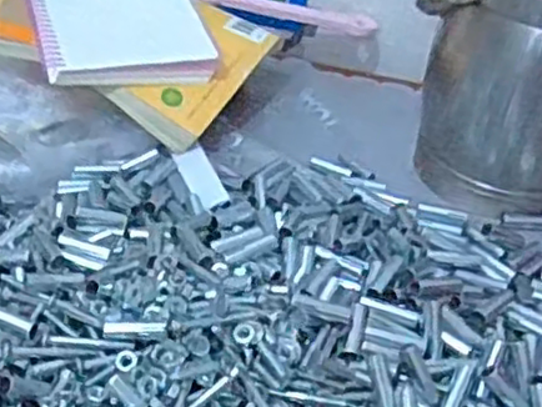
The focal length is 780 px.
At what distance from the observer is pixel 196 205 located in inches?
23.67

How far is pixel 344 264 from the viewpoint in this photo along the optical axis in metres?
0.554

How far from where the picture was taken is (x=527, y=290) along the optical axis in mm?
582

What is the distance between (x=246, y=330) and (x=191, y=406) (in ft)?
0.190

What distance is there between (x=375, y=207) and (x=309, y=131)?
0.150 metres

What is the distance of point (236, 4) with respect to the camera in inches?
32.90

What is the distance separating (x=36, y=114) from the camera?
2.331 ft

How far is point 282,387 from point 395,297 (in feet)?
0.368

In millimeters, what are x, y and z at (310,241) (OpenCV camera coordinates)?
(27, 28, 567)

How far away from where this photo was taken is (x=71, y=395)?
431mm

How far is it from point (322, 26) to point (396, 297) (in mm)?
404

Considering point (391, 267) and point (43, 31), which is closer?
point (391, 267)

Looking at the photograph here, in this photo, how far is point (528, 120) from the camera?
0.641 meters

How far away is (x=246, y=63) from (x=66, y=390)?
0.380m

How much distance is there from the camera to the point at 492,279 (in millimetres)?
589

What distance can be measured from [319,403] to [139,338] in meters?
0.115

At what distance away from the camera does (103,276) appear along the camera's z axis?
1.652 ft

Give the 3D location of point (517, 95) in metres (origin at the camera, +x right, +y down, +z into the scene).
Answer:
(0.186, -0.081, 0.633)

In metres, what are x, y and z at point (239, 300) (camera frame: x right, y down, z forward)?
(-0.021, 0.061, 0.487)
